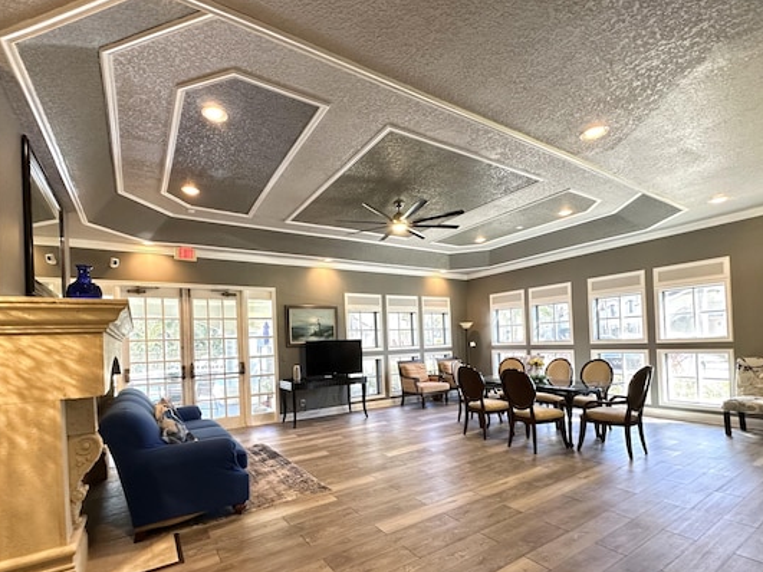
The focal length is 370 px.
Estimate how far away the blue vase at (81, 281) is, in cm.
257.8
